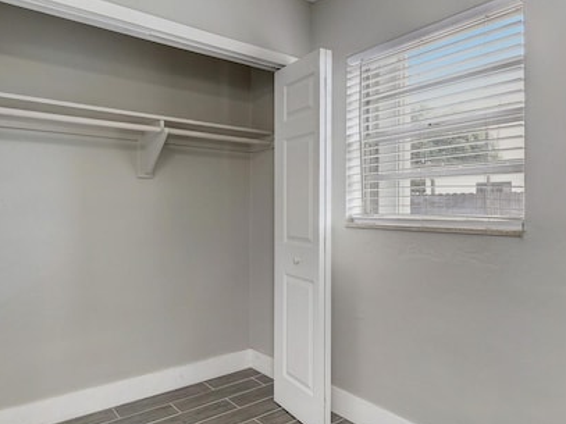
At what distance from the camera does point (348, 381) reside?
2.65 metres

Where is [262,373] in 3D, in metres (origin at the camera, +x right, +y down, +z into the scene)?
(-0.16, 1.20, 3.27)

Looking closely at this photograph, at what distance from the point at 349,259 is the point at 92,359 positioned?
65.8 inches

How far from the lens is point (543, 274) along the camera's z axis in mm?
1804

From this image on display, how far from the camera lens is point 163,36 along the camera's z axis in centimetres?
223

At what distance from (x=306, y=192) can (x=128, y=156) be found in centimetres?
118

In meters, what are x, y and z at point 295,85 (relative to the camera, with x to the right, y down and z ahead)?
(0.07, -0.75, 2.58)

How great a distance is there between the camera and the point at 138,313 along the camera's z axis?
284cm

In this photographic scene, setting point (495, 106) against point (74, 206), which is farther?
point (74, 206)

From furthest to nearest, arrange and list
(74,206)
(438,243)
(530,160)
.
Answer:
(74,206) → (438,243) → (530,160)

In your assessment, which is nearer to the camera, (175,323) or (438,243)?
(438,243)

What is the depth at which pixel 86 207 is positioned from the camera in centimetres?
261

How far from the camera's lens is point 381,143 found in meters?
2.46

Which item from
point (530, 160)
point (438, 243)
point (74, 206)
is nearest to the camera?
point (530, 160)

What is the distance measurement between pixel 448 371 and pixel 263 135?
76.9 inches

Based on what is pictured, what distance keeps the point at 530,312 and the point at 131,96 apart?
2506mm

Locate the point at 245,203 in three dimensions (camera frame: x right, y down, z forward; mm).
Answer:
(-296, -66, 3390)

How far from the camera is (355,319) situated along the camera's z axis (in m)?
2.61

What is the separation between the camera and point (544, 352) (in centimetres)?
181

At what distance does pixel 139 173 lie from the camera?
2.81 meters

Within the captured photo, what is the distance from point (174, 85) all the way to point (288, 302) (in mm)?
1672

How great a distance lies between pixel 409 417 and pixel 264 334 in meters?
1.26

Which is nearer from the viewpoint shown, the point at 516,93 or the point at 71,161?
the point at 516,93
